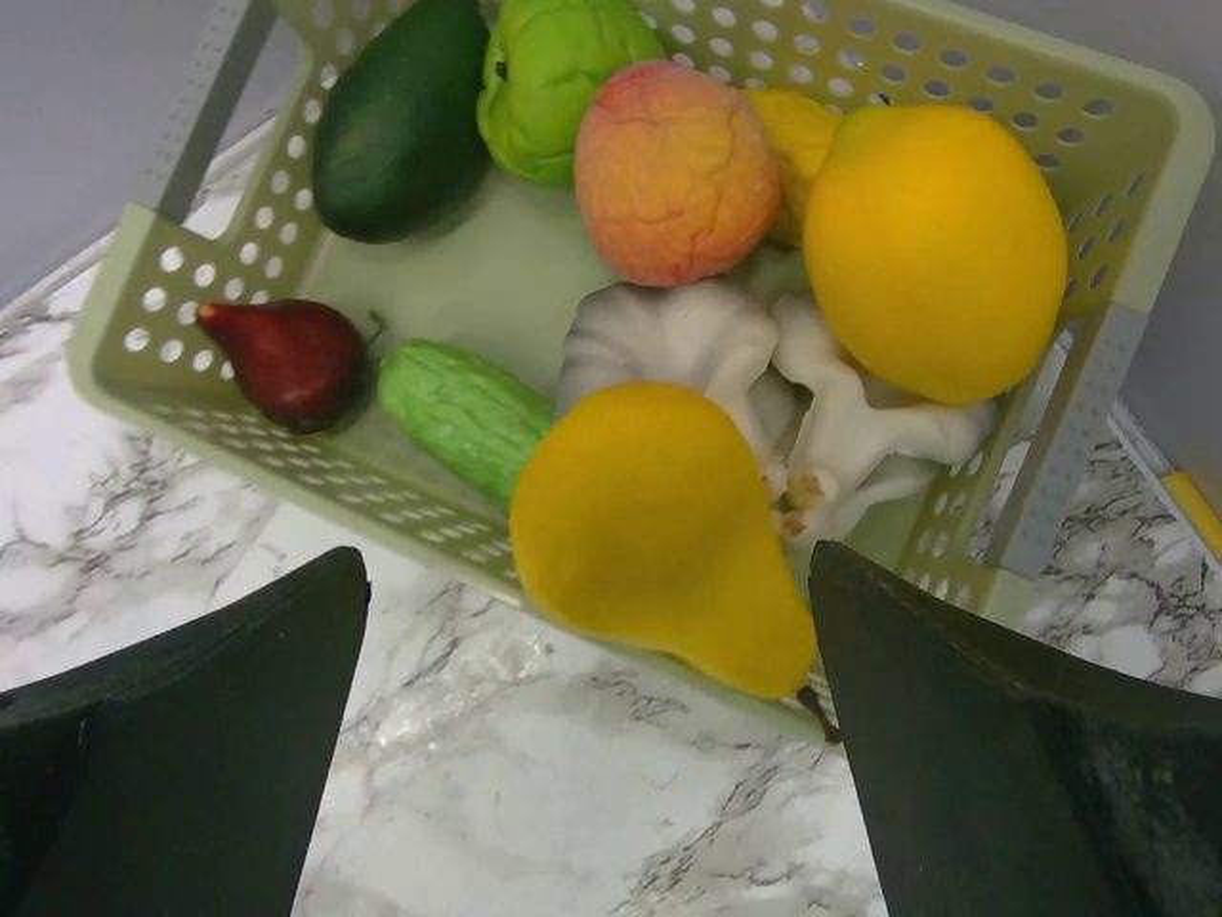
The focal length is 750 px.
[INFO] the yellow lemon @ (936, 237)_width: 6.7 cm
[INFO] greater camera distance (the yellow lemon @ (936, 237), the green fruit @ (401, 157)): the green fruit
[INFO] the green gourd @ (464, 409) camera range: 26.7 cm
